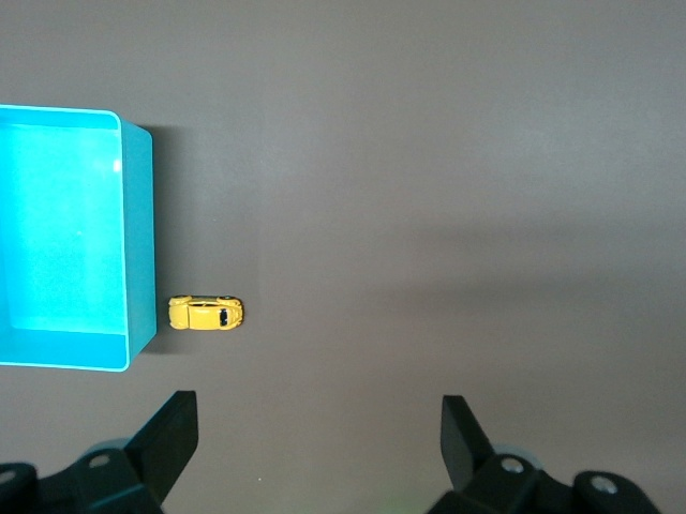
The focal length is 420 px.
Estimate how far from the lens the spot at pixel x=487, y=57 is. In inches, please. 21.9 inches
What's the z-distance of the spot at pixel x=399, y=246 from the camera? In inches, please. 23.6 inches
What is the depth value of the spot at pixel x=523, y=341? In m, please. 0.625 metres
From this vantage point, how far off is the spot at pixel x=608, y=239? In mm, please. 598 millimetres
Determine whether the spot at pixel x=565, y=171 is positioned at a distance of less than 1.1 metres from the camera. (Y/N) Y
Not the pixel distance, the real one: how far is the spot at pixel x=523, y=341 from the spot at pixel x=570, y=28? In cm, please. 44.0 centimetres
